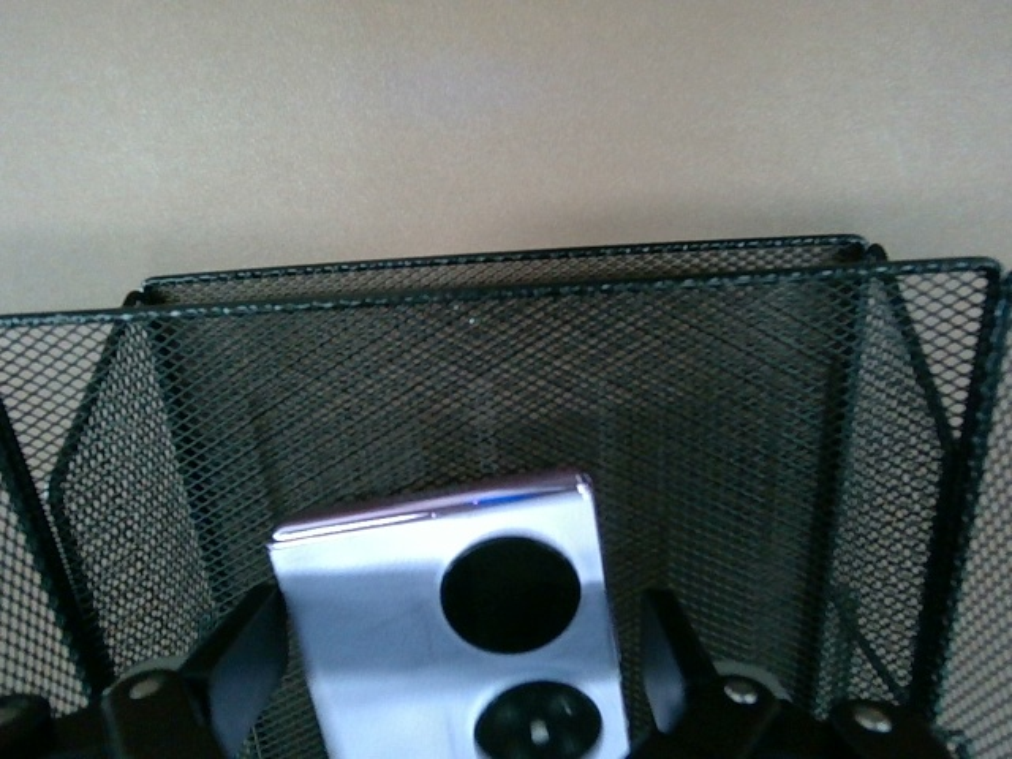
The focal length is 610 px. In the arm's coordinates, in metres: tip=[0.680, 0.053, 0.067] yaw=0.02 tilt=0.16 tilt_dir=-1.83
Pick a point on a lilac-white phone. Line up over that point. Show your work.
Lilac-white phone: pixel (445, 634)
Where the gripper would land: (469, 604)
Offset right in the image ≈ -0.004 m
Offset up in the image ≈ 0.009 m (as if seen from straight overhead; perspective puts the point's pixel below the landing spot)
Image right, in the arm's axes = (cos(yaw), sin(yaw)) = (cos(0.02), sin(0.02)) = (1.000, 0.020)
Image up, in the arm's axes = (-sin(yaw), cos(yaw)) = (-0.020, 1.000)
Move = offset right × image right + offset up × image up = -0.004 × (1.000, 0.020) + 0.009 × (-0.020, 1.000) = (-0.004, 0.009) m
Goal = tip + move = (0.680, 0.053) + (-0.004, 0.009) = (0.676, 0.062) m
Length of the move = √((-0.004)² + 0.009²) = 0.010 m
Lined up already (within 0.02 m)? 0.010 < 0.02, so yes
